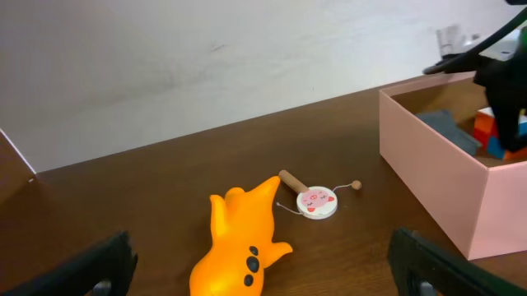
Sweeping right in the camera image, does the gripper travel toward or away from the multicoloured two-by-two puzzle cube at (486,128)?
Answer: toward
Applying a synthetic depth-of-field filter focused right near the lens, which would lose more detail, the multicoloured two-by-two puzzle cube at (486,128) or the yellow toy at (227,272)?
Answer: the multicoloured two-by-two puzzle cube
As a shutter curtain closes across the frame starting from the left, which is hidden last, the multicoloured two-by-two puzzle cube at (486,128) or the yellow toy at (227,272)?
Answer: the multicoloured two-by-two puzzle cube
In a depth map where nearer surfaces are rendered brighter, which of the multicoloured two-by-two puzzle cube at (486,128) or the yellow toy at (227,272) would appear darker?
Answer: the multicoloured two-by-two puzzle cube
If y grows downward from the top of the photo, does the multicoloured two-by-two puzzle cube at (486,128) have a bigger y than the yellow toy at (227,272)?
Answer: no
